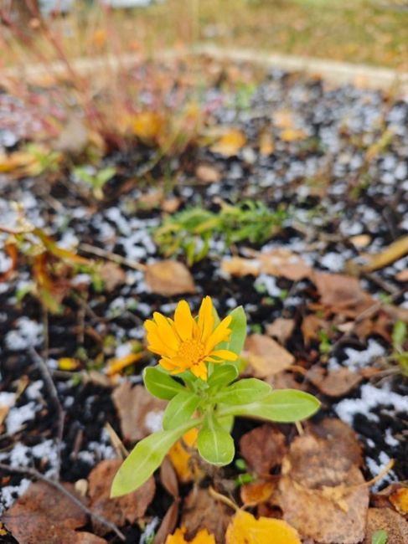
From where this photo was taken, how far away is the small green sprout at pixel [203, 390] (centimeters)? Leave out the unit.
29.4
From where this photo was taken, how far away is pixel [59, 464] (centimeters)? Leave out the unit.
33.3
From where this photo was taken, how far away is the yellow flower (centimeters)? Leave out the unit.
27.7
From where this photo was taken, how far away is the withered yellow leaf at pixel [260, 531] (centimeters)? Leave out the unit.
29.6
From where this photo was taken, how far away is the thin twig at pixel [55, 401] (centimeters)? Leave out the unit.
35.9
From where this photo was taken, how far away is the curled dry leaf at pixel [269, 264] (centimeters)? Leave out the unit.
43.3
